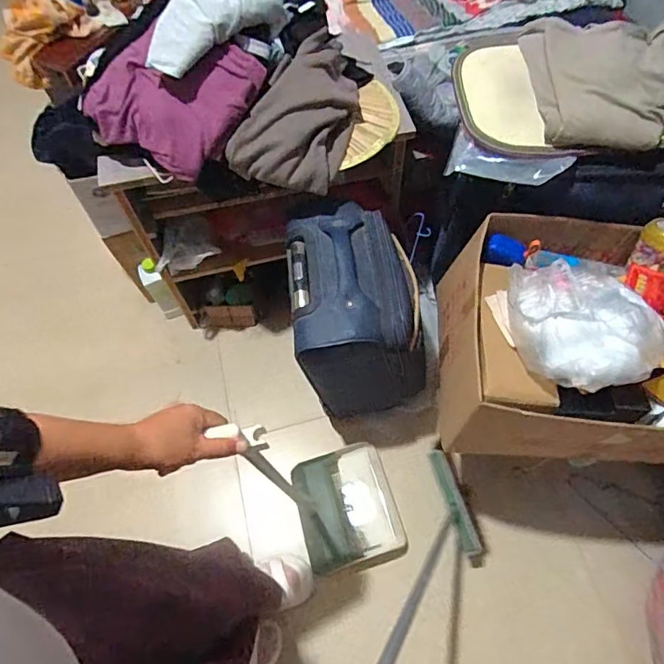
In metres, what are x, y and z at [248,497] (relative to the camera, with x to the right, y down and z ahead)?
(-0.261, 0.518, 1.581)

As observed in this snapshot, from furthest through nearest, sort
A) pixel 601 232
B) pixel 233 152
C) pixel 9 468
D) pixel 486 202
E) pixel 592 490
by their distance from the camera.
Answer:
pixel 592 490
pixel 486 202
pixel 601 232
pixel 233 152
pixel 9 468

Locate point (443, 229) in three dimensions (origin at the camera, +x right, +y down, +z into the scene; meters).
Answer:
(0.300, -0.277, 1.294)

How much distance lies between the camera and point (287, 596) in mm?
1136

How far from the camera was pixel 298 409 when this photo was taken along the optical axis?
145.8 centimetres

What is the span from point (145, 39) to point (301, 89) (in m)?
0.303

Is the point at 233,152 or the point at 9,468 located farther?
the point at 233,152

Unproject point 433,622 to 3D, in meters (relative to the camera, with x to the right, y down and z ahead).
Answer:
(0.227, 0.648, 1.118)

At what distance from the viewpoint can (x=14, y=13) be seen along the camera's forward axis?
1628 millimetres

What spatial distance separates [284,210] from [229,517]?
37.78 inches

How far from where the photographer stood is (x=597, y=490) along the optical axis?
1.357 metres

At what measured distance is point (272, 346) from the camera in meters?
1.520

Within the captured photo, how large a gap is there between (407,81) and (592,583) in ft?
4.402

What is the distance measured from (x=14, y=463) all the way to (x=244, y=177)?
69.2 centimetres

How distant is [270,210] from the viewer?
4.221 ft

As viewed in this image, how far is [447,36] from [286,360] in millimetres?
1101

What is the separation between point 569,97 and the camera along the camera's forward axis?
34.05 inches

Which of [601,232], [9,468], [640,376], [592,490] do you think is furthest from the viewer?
[592,490]

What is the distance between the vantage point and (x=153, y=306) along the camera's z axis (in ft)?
5.271

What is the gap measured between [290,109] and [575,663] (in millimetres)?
1423

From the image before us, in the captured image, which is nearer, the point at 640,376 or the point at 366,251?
the point at 640,376

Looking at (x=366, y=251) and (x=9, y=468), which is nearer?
(x=9, y=468)

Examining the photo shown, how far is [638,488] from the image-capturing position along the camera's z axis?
1.313 metres
